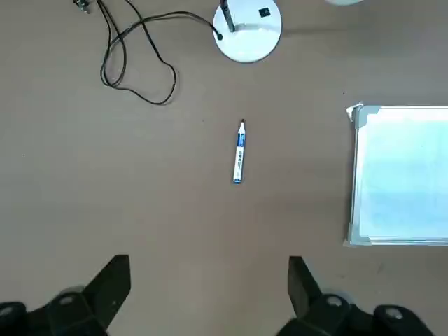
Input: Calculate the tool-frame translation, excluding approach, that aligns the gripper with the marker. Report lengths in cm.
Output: right by 3.6 centimetres; up by 7.9 centimetres
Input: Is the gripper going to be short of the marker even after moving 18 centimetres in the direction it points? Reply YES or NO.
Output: YES
